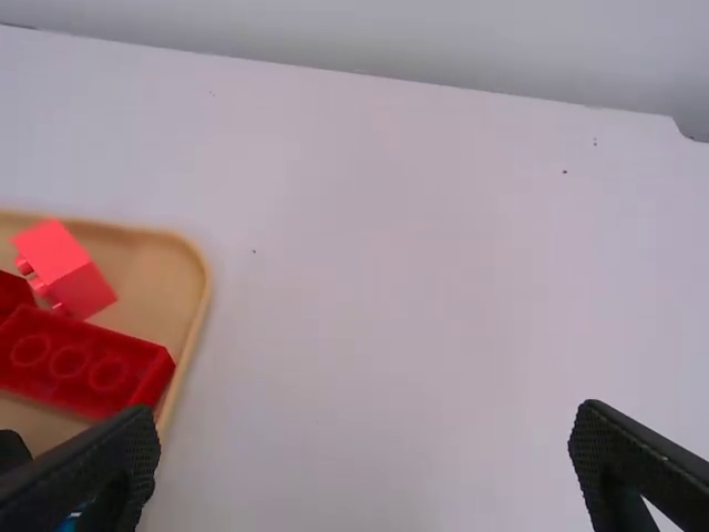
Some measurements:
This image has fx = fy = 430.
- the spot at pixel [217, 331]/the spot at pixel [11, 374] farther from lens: The spot at pixel [217, 331].
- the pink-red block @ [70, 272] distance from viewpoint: 180 mm.
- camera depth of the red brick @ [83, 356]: 166 mm.
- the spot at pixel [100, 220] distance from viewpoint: 225 mm.
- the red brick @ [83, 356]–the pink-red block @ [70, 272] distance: 38 mm.
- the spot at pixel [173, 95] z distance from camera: 308 mm.
